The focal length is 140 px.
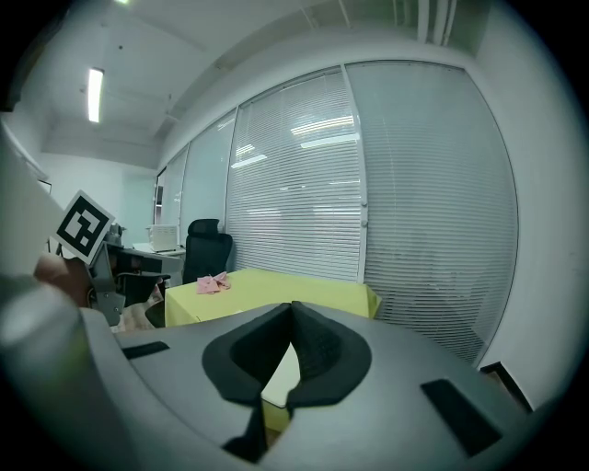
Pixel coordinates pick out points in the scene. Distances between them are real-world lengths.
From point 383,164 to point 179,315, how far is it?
46.12 inches

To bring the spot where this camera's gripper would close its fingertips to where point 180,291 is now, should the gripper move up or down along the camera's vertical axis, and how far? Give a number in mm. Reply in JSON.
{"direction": "down", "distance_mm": 207}

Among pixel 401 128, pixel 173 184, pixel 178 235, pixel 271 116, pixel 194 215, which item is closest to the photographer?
pixel 401 128

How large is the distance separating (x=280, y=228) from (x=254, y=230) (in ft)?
0.71

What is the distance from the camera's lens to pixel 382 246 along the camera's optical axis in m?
0.65

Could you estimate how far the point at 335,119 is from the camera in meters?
0.73

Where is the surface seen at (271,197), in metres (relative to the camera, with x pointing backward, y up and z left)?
(-0.920, 0.239, 0.162)

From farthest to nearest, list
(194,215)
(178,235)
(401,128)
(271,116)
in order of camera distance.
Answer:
(178,235) > (194,215) > (271,116) > (401,128)

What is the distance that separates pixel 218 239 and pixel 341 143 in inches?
44.02

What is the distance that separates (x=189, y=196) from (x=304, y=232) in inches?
61.21

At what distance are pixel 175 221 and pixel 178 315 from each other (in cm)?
183.0

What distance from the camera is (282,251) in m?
0.88

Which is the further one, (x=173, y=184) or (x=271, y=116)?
(x=173, y=184)

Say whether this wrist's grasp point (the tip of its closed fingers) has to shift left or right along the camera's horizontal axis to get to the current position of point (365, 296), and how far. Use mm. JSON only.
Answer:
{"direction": "right", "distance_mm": 309}

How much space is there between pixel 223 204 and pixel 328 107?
1.12 meters

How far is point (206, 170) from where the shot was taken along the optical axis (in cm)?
128.1

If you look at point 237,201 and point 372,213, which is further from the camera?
point 237,201

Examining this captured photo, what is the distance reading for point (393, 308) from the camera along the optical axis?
0.61m

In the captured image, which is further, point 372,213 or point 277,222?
point 277,222

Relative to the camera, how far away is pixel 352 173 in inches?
27.58

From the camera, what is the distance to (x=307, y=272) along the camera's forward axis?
2.656ft

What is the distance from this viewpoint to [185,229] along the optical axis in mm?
1460

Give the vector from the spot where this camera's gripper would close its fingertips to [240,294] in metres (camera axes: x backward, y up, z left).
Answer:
(-0.431, -0.212, 0.222)

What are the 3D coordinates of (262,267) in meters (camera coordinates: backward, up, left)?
(-0.949, -0.246, 0.227)

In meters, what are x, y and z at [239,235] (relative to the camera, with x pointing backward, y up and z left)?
(-1.044, -0.028, 0.432)

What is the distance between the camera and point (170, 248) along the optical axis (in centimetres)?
107.2

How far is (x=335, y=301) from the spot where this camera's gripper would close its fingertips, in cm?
48.0
